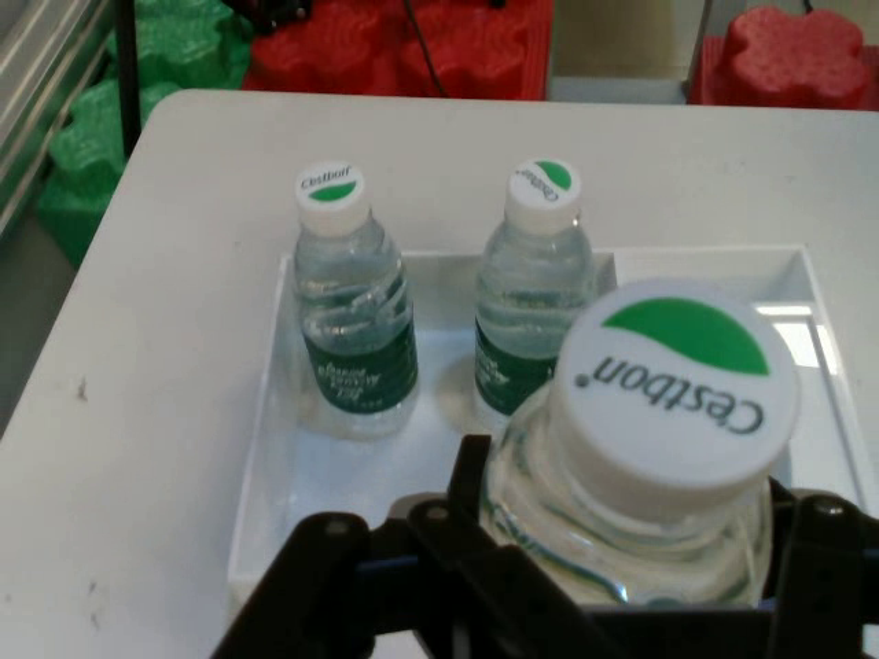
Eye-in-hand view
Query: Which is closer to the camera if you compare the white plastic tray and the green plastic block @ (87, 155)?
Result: the white plastic tray
